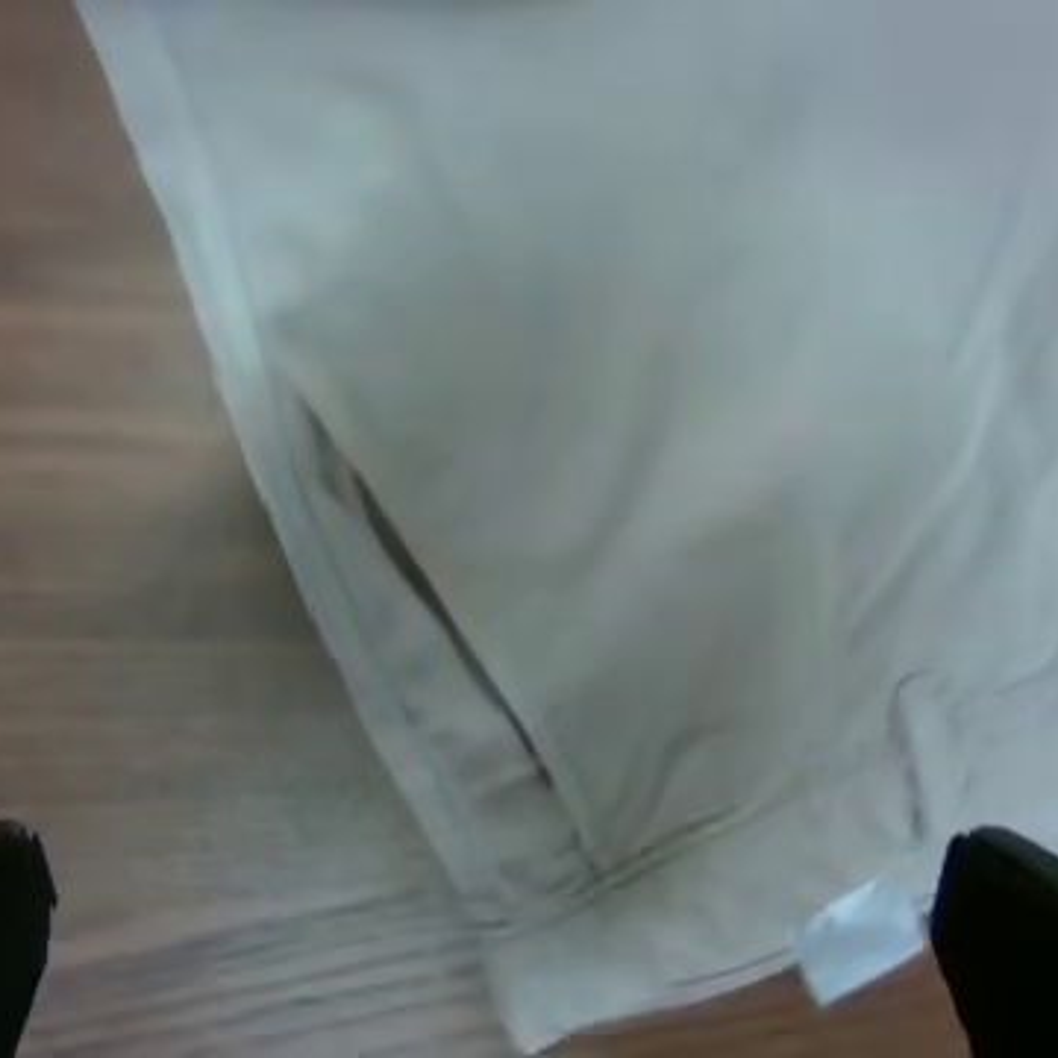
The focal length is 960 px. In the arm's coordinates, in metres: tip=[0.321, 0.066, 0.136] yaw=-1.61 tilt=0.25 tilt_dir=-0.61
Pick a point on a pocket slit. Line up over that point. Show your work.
Pocket slit: at (395, 548)
Spot straight below the gripper: (411, 537)
Error right in the image: about -0.004 m
Error up in the image: about -0.003 m
Image right, in the arm's axes = (cos(yaw), sin(yaw)) = (cos(-1.61), sin(-1.61)) = (-0.039, -0.999)
Image up, in the arm's axes = (-sin(yaw), cos(yaw)) = (0.999, -0.039)
Move = error right * image right + error up * image up = -0.004 * (-0.039, -0.999) + (-0.003) * (0.999, -0.039) = (-0.003, 0.004) m
New position = tip + move = (0.321, 0.066) + (-0.003, 0.004) = (0.318, 0.070) m
Length of the move = sqrt((-0.003)^2 + 0.004^2) = 0.005 m
Already lined up (within 0.02 m)? 0.005 < 0.02, so yes
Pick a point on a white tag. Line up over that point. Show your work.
White tag: at (850, 941)
Spot straight below the gripper: (411, 537)
Error right in the image: about 0.126 m
Error up in the image: about -0.123 m
Image right, in the arm's axes = (cos(yaw), sin(yaw)) = (cos(-1.61), sin(-1.61)) = (-0.039, -0.999)
Image up, in the arm's axes = (-sin(yaw), cos(yaw)) = (0.999, -0.039)
Move = error right * image right + error up * image up = 0.126 * (-0.039, -0.999) + (-0.123) * (0.999, -0.039) = (-0.128, -0.121) m
New position = tip + move = (0.321, 0.066) + (-0.128, -0.121) = (0.193, -0.055) m
Length of the move = sqrt((-0.128)^2 + (-0.121)^2) = 0.176 m
Already lined up (within 0.02 m)? 0.176 >= 0.02, so no
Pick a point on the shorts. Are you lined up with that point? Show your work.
Shorts: at (794, 386)
Spot straight below the gripper: (411, 537)
Error right in the image: about 0.098 m
Error up in the image: about 0.037 m
Image right, in the arm's axes = (cos(yaw), sin(yaw)) = (cos(-1.61), sin(-1.61)) = (-0.039, -0.999)
Image up, in the arm's axes = (-sin(yaw), cos(yaw)) = (0.999, -0.039)
Move = error right * image right + error up * image up = 0.098 * (-0.039, -0.999) + 0.037 * (0.999, -0.039) = (0.033, -0.099) m
New position = tip + move = (0.321, 0.066) + (0.033, -0.099) = (0.354, -0.033) m
Length of the move = sqrt(0.033^2 + (-0.099)^2) = 0.104 m
Lined up (within 0.02 m)? 0.104 >= 0.02, so no
